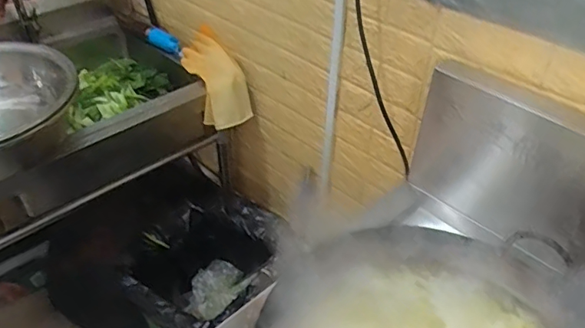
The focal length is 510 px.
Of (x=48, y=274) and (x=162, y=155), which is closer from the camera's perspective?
(x=162, y=155)

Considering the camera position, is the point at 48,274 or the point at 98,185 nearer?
the point at 98,185

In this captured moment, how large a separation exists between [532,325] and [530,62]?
370mm

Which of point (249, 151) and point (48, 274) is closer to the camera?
point (249, 151)

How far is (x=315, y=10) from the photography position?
992 millimetres

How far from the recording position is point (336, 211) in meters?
1.203

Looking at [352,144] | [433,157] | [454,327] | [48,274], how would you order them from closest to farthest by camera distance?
[454,327], [433,157], [352,144], [48,274]

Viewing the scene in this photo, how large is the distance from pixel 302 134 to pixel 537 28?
593 millimetres

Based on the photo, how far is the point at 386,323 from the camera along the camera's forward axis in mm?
639

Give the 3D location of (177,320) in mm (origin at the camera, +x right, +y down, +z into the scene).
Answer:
(-251, 343, 1122)

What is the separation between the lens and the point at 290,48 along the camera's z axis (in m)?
1.099

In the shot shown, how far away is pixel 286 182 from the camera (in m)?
1.296

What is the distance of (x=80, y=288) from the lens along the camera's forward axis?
4.908 feet

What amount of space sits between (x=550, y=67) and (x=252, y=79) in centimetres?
64.8

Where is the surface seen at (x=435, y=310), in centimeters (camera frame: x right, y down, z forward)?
(18.3, 18.8, 65.9)

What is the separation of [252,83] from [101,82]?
0.428 meters

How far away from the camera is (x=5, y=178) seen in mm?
904

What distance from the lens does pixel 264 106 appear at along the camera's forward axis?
1.217m

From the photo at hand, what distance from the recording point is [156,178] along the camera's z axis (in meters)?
1.523

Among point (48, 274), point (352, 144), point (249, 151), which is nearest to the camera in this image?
point (352, 144)

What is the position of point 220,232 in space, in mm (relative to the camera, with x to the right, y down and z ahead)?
(-183, 176, 1313)

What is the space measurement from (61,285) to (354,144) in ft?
3.236

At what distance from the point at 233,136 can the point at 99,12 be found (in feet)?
1.441
